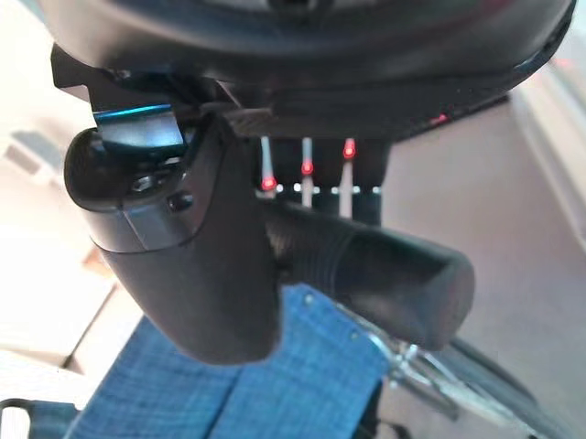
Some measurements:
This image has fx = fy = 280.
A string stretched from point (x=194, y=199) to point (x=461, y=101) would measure 66 millimetres.
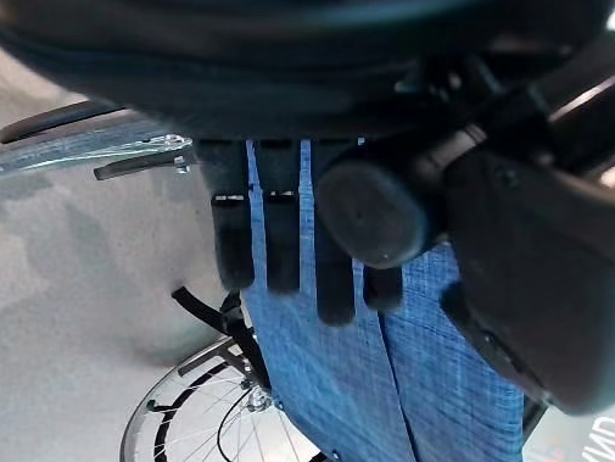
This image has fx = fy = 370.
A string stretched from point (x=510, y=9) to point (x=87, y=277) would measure 779 millimetres.
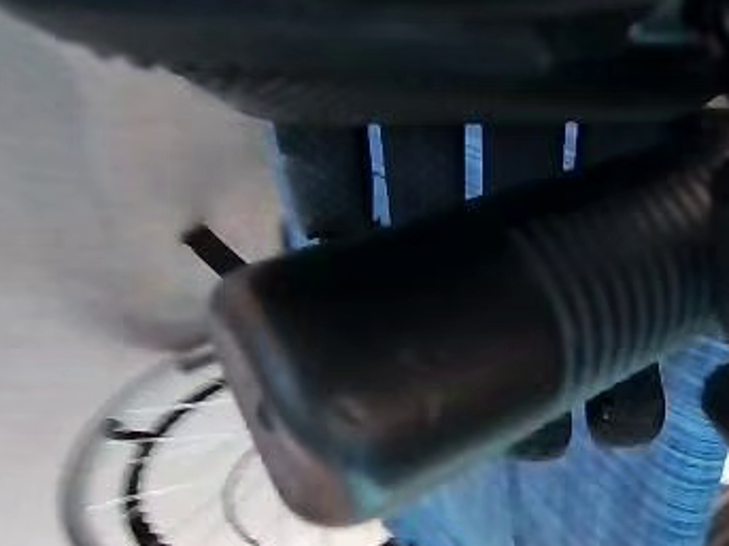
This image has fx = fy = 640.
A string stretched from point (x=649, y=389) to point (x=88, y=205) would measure 740 millimetres.
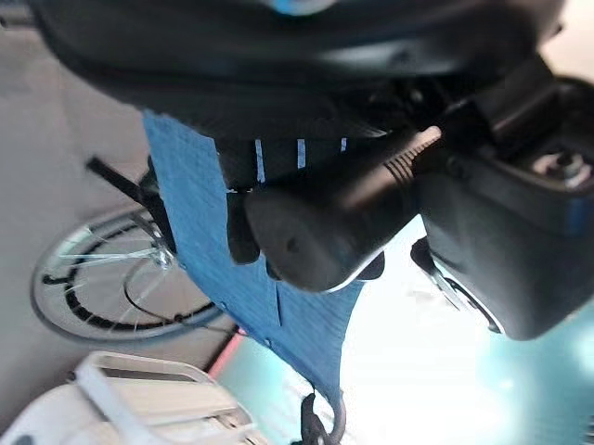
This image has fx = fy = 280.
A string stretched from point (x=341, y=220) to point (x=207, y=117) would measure 39 millimetres.
